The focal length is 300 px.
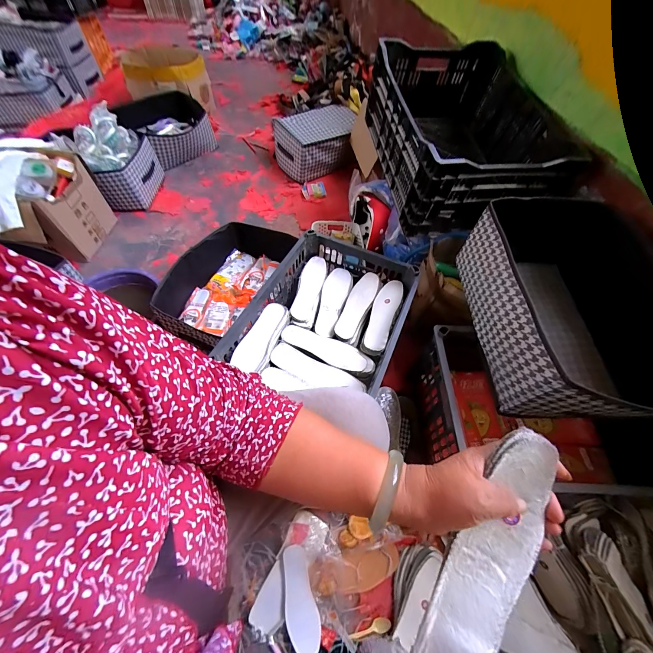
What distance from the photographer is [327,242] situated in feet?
2.78

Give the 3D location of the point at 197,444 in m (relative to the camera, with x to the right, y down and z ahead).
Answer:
(-0.110, 0.101, 0.253)

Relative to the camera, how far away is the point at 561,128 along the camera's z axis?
809mm

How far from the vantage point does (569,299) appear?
742 mm

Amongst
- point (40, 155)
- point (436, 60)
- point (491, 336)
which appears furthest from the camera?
point (40, 155)

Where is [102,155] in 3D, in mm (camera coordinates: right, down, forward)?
(-914, -701, 1207)

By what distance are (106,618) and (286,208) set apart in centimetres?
137.8

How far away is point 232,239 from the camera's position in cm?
101.0

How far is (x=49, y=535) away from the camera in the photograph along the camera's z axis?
0.14m

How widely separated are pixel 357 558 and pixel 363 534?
0.05m

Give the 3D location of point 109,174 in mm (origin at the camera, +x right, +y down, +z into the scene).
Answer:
(-874, -614, 1189)

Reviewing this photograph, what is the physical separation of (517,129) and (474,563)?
1135 mm

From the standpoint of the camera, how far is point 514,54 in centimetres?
95.3

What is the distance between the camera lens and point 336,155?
141.7cm

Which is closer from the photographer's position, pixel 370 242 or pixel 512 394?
pixel 512 394

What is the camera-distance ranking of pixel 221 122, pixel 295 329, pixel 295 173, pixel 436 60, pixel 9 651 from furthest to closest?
pixel 221 122
pixel 295 173
pixel 436 60
pixel 295 329
pixel 9 651

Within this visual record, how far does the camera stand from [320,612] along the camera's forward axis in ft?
1.99

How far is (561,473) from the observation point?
25.6 centimetres

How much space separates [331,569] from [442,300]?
686mm

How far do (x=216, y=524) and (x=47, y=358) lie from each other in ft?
0.81

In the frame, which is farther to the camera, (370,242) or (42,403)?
(370,242)

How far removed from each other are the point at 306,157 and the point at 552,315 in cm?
116.0

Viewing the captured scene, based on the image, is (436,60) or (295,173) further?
(295,173)
